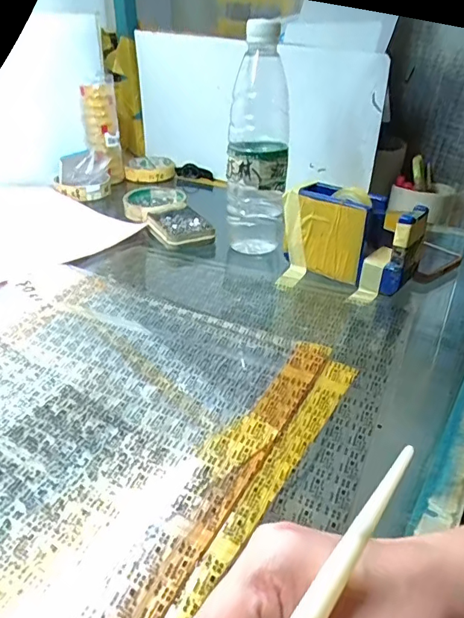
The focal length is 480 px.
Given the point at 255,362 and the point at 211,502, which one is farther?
the point at 255,362

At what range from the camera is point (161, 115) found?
818 millimetres

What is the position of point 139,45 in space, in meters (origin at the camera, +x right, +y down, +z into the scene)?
(-0.150, -0.427, 0.770)

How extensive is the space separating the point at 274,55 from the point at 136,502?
0.43 meters

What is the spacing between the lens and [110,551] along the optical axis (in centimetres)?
23.1

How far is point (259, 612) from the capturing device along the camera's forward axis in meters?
0.16

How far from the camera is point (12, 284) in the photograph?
1.524 feet

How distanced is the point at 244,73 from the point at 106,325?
0.29 metres

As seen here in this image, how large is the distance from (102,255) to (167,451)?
0.31 metres

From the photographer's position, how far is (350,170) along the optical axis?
2.252ft

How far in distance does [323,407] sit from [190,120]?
0.59 meters

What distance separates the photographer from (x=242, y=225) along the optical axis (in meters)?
0.54

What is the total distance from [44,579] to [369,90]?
62.9 cm

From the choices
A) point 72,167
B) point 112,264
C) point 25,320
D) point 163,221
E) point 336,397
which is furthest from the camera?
point 72,167

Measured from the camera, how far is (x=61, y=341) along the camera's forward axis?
0.38 meters

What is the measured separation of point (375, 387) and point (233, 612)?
209 mm

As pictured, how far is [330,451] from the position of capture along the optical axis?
29.1 cm

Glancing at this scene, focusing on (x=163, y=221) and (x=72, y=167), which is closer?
(x=163, y=221)

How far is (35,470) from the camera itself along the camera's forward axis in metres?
0.27

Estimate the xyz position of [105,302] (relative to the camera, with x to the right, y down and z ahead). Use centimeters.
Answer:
(-11.5, -0.6, 43.1)

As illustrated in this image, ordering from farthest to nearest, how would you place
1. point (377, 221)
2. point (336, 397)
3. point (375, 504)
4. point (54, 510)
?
1. point (377, 221)
2. point (336, 397)
3. point (54, 510)
4. point (375, 504)

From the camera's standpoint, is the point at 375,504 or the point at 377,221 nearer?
the point at 375,504

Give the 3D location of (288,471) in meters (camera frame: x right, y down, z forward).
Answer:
(0.033, 0.095, 0.276)
